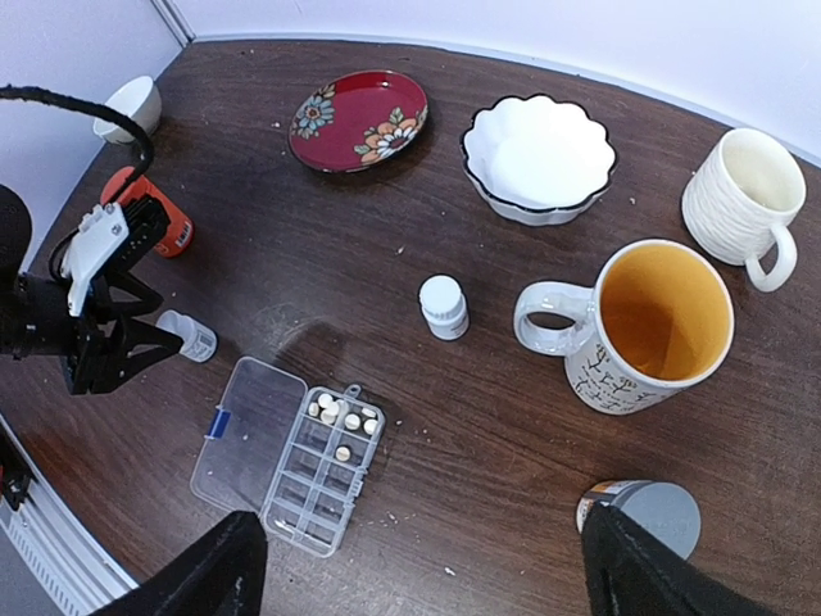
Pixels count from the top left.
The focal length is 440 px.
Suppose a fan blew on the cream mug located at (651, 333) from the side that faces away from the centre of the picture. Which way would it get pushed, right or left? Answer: left
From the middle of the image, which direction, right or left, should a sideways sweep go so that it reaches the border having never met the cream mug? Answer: left
